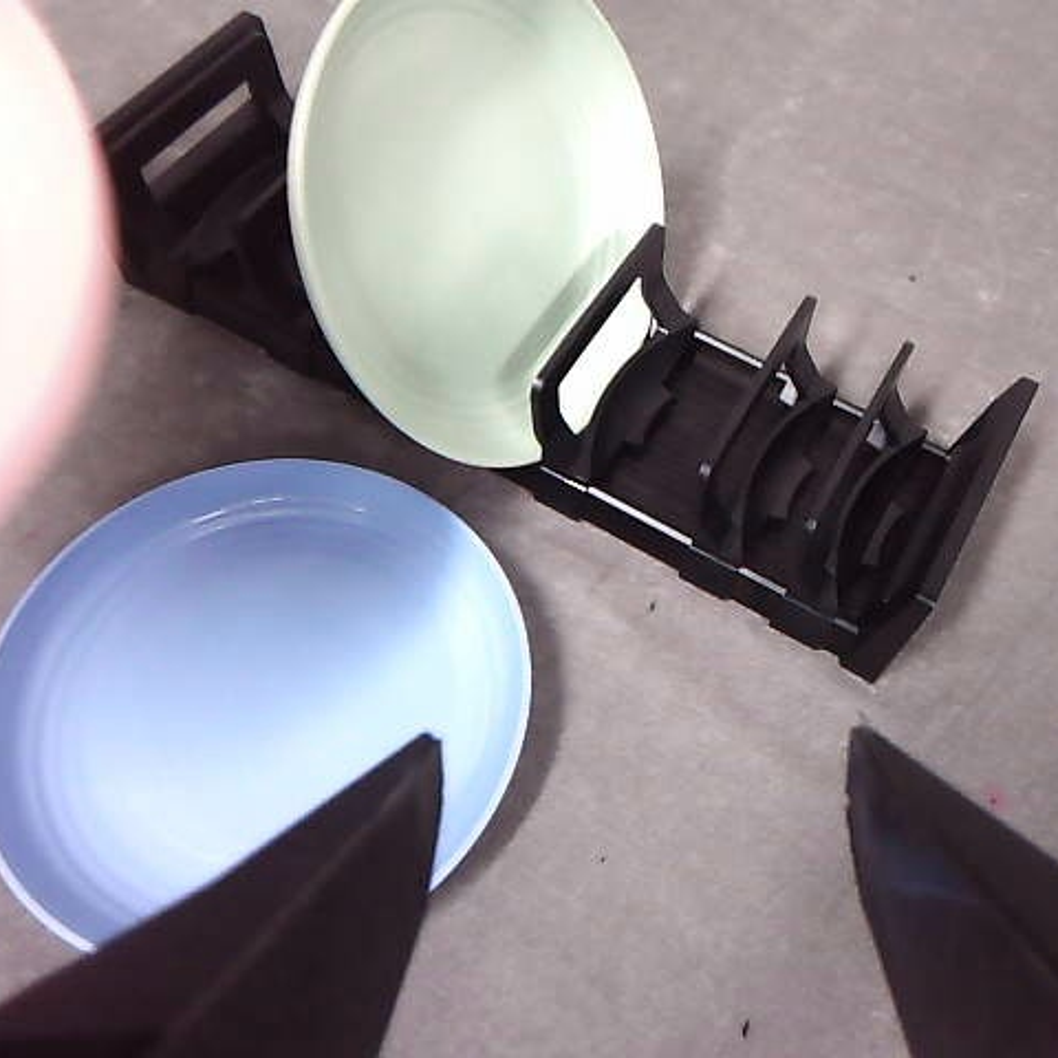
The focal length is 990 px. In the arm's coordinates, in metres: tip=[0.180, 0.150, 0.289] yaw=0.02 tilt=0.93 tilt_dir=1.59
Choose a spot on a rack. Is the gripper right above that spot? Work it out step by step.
Rack: at (801, 472)
Where the gripper would land: (629, 1014)
Gap right in the picture ≈ 0.074 m
Gap up in the picture ≈ 0.220 m
Picture right, in the arm's axes = (cos(yaw), sin(yaw)) = (cos(0.02), sin(0.02)) = (1.000, 0.020)
Picture up, in the arm's axes = (-sin(yaw), cos(yaw)) = (-0.020, 1.000)
Move = gap right * picture right + gap up * picture up = 0.074 * (1.000, 0.020) + 0.220 * (-0.020, 1.000) = (0.070, 0.221) m
New position = tip + move = (0.180, 0.150) + (0.070, 0.221) = (0.250, 0.371) m
Length of the move = sqrt(0.070^2 + 0.221^2) = 0.232 m
Lined up (within 0.02 m)? 0.232 >= 0.02, so no
